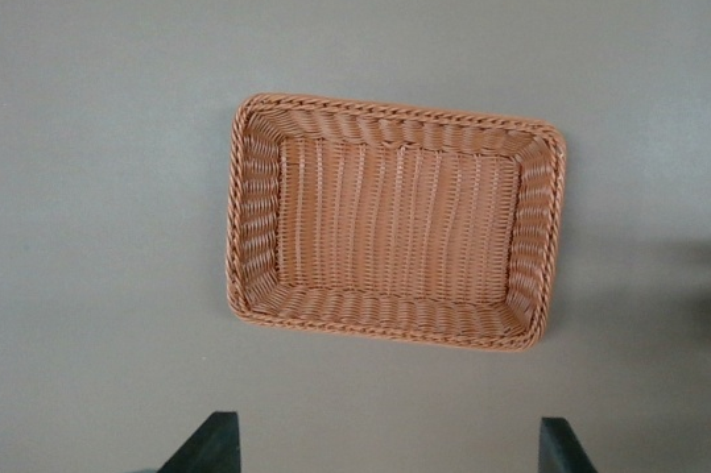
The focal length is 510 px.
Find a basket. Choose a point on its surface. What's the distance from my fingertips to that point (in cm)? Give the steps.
Where the fingertips would meet: pixel (390, 445), depth ≈ 16.4 cm
Basket: pixel (387, 220), depth ≈ 58.9 cm
Ahead = object depth − fingertip depth = 58.9 − 16.4 = 42.5 cm
Right of the fingertips ≈ -3.0 cm
Down from the fingertips ≈ -9.8 cm
Total distance = √(ahead² + right² + down²) = √(42.5² + (-3.0)² + (-9.8)²) = 43.7 cm
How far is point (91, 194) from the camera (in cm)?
59.0
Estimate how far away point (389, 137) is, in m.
0.563
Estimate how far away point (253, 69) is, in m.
0.570
